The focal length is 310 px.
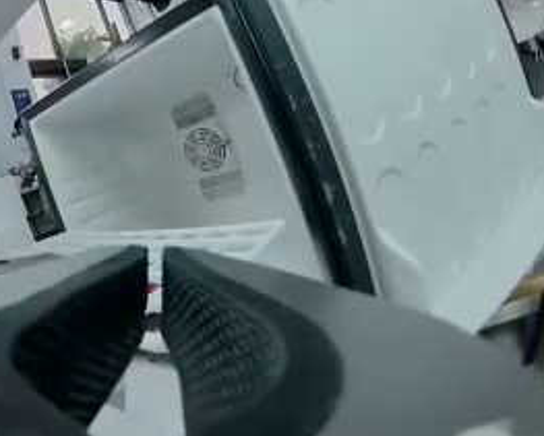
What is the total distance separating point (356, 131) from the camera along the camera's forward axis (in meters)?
0.290

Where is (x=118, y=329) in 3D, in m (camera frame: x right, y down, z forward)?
(-0.046, 0.039, 0.098)

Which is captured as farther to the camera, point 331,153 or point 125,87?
point 125,87

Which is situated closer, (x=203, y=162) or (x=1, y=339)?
(x=1, y=339)

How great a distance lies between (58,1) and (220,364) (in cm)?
627.6

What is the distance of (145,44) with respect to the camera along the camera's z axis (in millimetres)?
288

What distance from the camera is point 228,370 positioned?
0.289 ft

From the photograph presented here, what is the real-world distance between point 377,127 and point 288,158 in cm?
9.9

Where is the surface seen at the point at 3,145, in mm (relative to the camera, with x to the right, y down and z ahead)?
(-3192, -633, 2796)

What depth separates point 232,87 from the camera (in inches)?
19.44

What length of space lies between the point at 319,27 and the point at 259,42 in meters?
0.068

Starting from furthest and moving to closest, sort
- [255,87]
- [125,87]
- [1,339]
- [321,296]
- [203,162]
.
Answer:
[203,162] > [125,87] > [255,87] > [321,296] > [1,339]

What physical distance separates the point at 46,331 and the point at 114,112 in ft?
1.824

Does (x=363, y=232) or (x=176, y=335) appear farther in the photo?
(x=363, y=232)

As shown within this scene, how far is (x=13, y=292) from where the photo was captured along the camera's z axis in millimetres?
67

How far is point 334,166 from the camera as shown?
0.893 feet

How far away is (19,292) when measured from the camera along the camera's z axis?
0.221ft

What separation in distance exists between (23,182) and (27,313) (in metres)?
3.994

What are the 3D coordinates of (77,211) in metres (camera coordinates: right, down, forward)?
(-0.318, 0.010, 0.469)

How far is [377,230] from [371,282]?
48 millimetres

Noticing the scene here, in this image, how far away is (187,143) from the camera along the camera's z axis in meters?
0.555

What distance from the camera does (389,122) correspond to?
30.8cm

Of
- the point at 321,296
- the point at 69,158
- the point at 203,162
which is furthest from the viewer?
the point at 203,162
